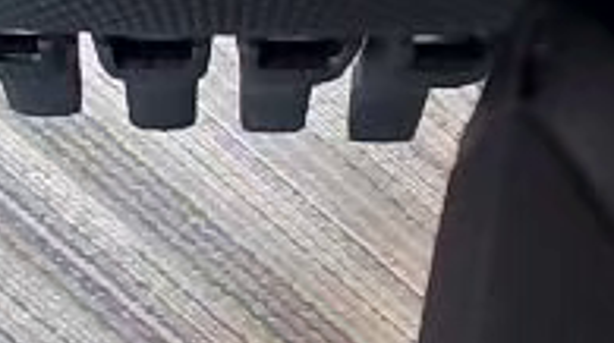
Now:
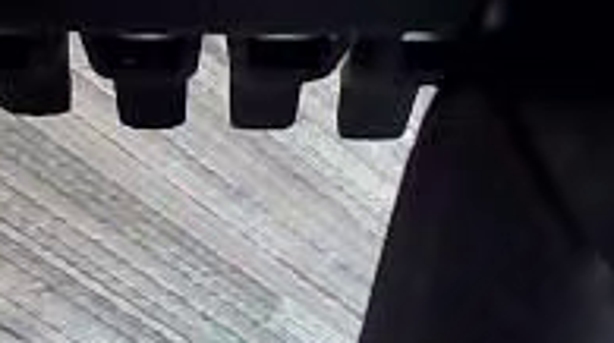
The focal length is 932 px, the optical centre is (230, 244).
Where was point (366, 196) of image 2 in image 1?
out of view
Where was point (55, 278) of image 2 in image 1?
out of view
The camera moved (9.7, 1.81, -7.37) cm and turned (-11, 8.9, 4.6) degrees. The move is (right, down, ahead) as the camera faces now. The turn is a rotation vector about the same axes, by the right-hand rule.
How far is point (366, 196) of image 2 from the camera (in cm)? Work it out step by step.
In image 1: out of view, so can't triangulate
Depth ≈ 66.0 cm
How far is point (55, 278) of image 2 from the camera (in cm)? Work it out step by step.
In image 1: out of view, so can't triangulate
Depth ≈ 56.4 cm
